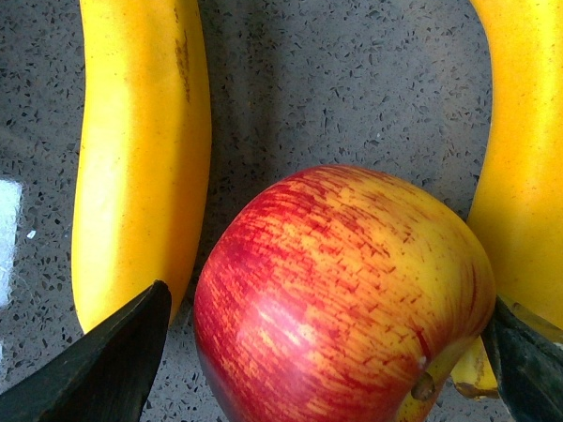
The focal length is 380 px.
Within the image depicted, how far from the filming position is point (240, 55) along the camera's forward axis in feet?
0.480

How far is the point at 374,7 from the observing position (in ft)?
0.493

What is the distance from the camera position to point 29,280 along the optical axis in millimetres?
132

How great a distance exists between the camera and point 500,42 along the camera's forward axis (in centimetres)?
13.2

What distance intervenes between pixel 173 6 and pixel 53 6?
0.232 feet

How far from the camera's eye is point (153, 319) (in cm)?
8.9

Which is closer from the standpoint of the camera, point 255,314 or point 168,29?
point 255,314

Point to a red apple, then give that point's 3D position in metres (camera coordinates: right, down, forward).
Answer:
(342,296), at (0.011, 0.016, 0.069)

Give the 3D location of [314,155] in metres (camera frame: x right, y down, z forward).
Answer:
(0.013, -0.021, 0.142)

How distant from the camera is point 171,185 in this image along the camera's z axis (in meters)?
0.105

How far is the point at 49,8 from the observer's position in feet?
0.474

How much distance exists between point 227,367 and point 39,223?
9.9 cm

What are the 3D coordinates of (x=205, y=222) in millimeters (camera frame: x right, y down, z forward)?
(-28, 4, 138)

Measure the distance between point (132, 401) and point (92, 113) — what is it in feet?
0.249

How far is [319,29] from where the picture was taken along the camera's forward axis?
148mm

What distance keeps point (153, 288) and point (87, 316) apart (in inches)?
0.98

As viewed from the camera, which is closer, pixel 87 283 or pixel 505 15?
pixel 87 283
